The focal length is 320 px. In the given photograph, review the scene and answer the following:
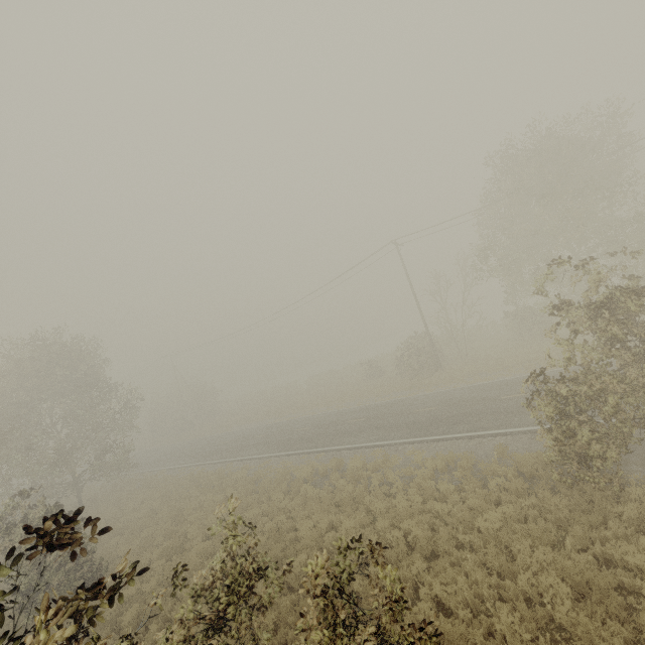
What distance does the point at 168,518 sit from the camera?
17.2m

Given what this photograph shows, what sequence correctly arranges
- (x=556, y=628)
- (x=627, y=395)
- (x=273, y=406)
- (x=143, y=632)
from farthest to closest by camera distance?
(x=273, y=406), (x=143, y=632), (x=627, y=395), (x=556, y=628)

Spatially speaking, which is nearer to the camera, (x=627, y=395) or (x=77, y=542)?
(x=77, y=542)

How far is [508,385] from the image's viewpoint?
1823cm

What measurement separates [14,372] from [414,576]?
2869cm

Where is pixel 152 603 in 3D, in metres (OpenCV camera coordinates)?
(-2.24, 3.71, 4.26)

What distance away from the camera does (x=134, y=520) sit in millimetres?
19516

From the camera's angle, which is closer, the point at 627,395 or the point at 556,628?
the point at 556,628

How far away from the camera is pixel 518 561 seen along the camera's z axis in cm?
746

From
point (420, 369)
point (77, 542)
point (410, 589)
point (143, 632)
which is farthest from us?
point (420, 369)

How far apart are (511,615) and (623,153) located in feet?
90.6

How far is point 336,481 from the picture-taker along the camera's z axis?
48.1 feet

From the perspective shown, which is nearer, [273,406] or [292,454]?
[292,454]

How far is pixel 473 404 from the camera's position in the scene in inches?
680

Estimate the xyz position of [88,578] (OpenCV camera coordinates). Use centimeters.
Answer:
(-951, 1041, 1309)

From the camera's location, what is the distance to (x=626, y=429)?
8203 mm

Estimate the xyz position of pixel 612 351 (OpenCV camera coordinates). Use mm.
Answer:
(7391, 733, 8227)

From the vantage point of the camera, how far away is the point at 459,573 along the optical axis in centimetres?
762

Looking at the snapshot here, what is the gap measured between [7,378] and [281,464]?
2182 centimetres

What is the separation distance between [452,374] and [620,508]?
58.4 ft

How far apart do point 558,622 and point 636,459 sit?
591 centimetres

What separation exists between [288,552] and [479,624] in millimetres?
6668
